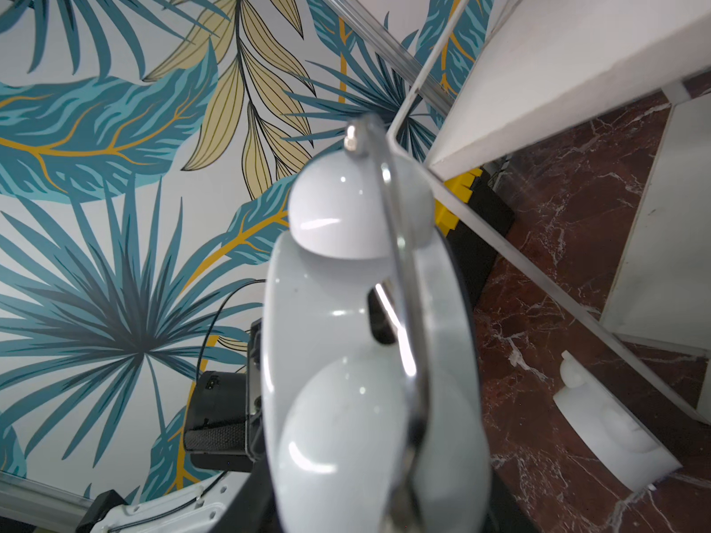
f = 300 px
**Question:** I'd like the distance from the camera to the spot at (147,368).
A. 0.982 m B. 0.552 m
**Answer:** B. 0.552 m

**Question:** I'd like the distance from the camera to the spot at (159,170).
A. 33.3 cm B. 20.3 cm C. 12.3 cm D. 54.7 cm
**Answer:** D. 54.7 cm

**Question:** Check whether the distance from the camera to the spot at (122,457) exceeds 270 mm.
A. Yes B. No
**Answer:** A. Yes

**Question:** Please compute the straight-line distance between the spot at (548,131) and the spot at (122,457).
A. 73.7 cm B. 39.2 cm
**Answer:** A. 73.7 cm

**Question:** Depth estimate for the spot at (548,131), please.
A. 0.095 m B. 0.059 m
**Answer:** A. 0.095 m

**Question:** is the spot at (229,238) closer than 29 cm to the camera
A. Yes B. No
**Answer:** B. No

